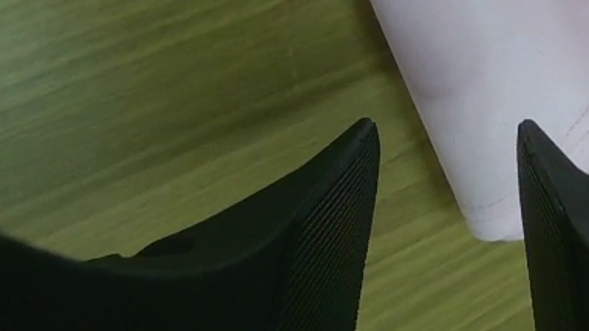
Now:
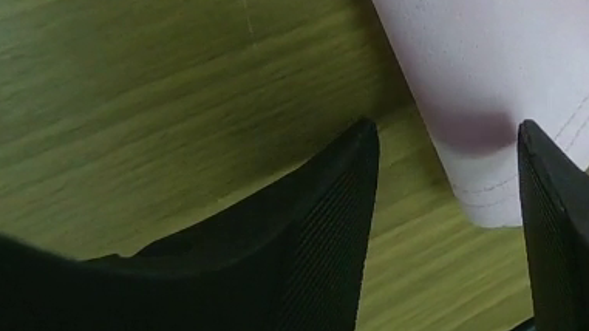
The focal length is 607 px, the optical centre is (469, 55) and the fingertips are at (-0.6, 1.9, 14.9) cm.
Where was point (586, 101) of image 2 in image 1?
[572, 130]
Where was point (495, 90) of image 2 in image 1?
[492, 120]
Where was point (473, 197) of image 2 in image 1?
[478, 212]
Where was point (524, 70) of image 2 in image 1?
[518, 102]
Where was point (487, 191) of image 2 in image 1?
[491, 206]
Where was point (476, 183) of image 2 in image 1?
[481, 199]
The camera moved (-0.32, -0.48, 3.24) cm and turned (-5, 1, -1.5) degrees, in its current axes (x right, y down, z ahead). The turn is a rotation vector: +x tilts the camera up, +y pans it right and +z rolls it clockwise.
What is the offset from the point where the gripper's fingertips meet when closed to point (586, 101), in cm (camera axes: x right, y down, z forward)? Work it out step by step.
Match in image 1: (572, 130)
Lens distortion: small
With the camera's turn undone = (572, 130) rotated by (5, -1, 1.5) degrees = (559, 79)
Parallax in x = 559 - 586 = -27 px
Pixels from centre = 559 - 469 = 90 px
Depth = (focal length * move right - pixels from centre * move ahead) / parallax = (607 * (-0.32) - 90 * 3.24) / (-27) = (-194.24 - 291.6) / (-27) = -485.84 / (-27) = 18.0 cm
Right of the camera = (x - centre x) * depth / focal length = (586 - 469) * 18.0 / 607 = 3.5 cm
Down from the camera = (y - centre y) * depth / focal length = (101 - 55) * 18.0 / 607 = 1.4 cm
Offset = (right, down, depth) - fingertips = (3.5, 1.4, 18.0) - (-0.6, 1.9, 14.9) = (4.1, -0.5, 3.1) cm
Between the fingers? no
